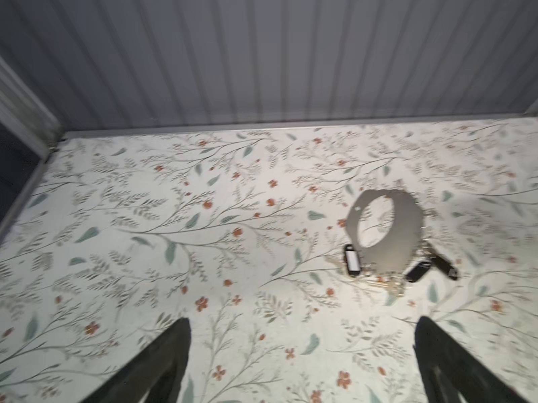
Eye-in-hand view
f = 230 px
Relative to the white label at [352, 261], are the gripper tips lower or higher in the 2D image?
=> Lower
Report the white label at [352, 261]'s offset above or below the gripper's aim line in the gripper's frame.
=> Down 14.4 cm
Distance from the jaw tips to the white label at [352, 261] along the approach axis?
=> Approximately 20.9 cm
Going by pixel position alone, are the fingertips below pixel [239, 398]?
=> No
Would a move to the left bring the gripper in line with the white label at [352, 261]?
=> No
